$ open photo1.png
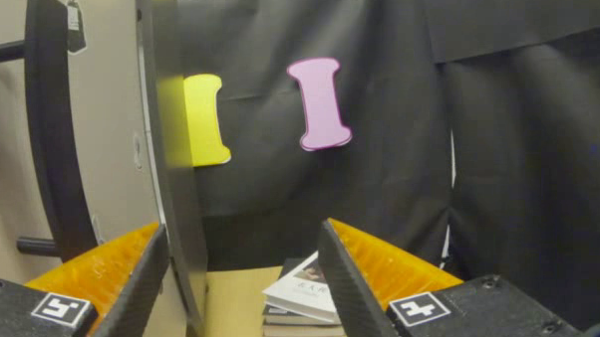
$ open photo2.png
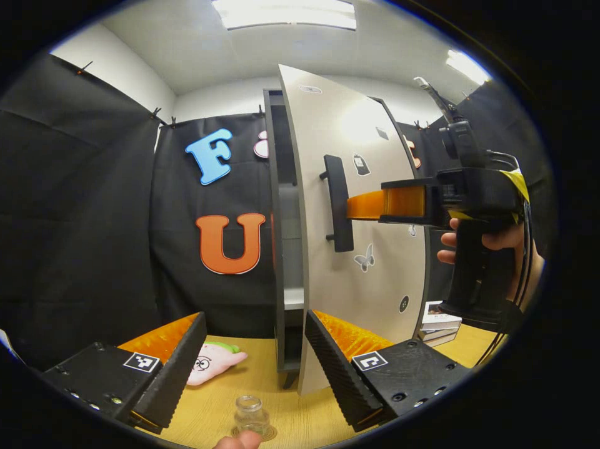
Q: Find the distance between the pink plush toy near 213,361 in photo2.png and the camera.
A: Roughly 15.7 in.
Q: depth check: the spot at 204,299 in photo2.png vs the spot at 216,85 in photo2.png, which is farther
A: The spot at 216,85 in photo2.png is more distant.
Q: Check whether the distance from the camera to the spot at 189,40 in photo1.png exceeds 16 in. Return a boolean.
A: True
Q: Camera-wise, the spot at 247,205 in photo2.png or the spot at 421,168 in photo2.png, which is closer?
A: The spot at 247,205 in photo2.png is closer.
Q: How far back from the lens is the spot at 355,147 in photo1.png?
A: About 35.4 in from the camera.
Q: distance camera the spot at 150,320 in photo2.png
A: Close to 24.2 in.
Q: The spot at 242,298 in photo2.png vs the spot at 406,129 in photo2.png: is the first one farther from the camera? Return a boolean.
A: False
